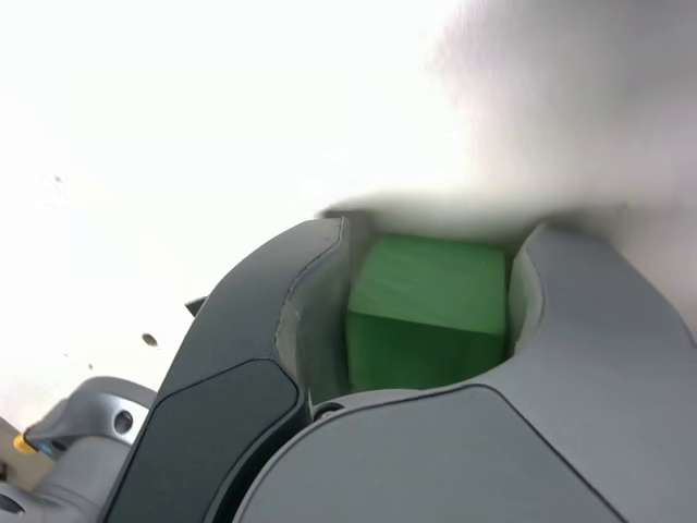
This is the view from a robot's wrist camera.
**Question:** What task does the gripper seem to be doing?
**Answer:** Grasping a block

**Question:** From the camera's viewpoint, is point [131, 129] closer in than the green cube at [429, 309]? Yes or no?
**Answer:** No.

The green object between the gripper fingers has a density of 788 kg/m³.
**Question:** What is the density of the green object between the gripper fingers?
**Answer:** Its density is 788 kg/m³.

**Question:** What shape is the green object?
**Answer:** A cube

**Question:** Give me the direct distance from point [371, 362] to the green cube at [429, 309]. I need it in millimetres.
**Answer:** 22 millimetres.

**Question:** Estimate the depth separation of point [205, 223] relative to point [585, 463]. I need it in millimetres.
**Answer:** 108 millimetres.

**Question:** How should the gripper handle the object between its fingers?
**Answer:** Close both fingers evenly on opposite sides and hold it firmly before lifting.

